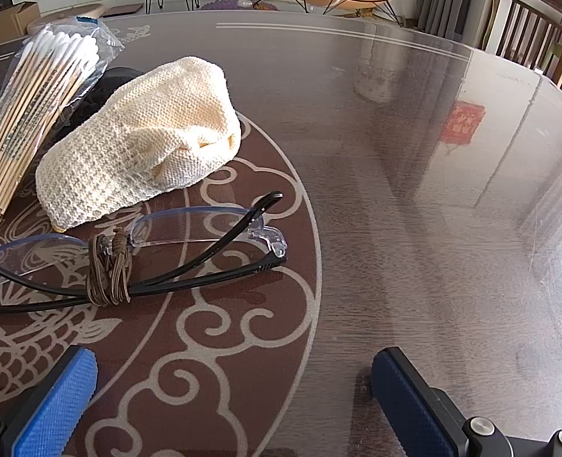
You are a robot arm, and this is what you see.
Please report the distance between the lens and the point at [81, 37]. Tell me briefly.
The range from the camera to the point at [81, 37] is 5.7 in.
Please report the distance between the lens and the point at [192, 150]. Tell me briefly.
The range from the camera to the point at [192, 150] is 5.1 in.
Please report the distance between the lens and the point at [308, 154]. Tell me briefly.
The range from the camera to the point at [308, 154] is 7.8 in.
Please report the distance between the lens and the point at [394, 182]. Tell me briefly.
The range from the camera to the point at [394, 182] is 7.6 in.
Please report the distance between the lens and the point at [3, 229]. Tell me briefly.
The range from the camera to the point at [3, 229] is 5.5 in.
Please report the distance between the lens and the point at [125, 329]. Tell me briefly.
The range from the camera to the point at [125, 329] is 4.8 in.
